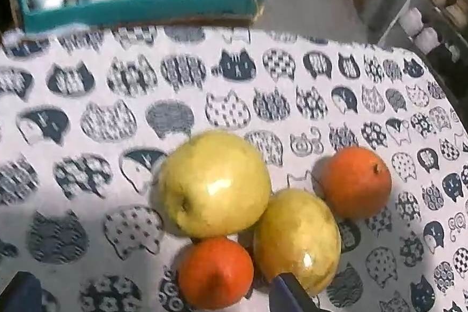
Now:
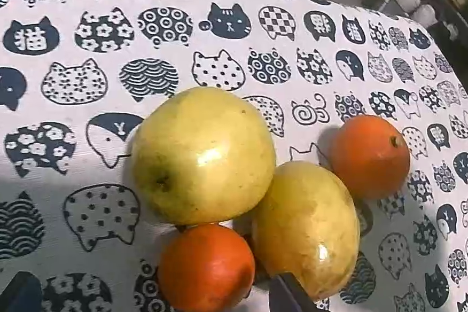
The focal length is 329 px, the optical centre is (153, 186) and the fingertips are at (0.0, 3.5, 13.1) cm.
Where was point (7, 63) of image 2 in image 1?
[51, 103]
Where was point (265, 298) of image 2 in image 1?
[265, 299]
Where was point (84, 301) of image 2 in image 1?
[119, 298]
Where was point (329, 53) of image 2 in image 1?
[325, 90]
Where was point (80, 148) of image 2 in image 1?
[115, 176]
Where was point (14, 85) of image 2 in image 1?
[59, 122]
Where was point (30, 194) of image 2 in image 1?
[76, 213]
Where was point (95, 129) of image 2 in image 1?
[127, 161]
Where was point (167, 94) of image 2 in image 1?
[185, 131]
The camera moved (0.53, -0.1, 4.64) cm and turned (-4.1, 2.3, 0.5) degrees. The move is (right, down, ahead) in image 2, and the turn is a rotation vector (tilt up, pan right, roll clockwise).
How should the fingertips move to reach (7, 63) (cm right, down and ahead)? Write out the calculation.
Same point in image 1: (51, 103)
Lens distortion: too large to triangulate
Depth by eye ≈ 18.8 cm
Right of the camera ≈ -9.5 cm
Down from the camera ≈ -7.9 cm
Offset = (right, down, depth) − fingertips = (-9.5, -7.9, 18.8) − (0.0, 3.5, 13.1) = (-9.5, -11.4, 5.7) cm
Is that point where the fingertips would close? no
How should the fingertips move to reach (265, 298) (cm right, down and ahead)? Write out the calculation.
Same point in image 1: (265, 299)
Lens distortion: too large to triangulate
Depth by eye ≈ 17.6 cm
Right of the camera ≈ 6.5 cm
Down from the camera ≈ 6.6 cm
Offset = (right, down, depth) − fingertips = (6.5, 6.6, 17.6) − (0.0, 3.5, 13.1) = (6.5, 3.1, 4.5) cm
Is that point where the fingertips would close? no
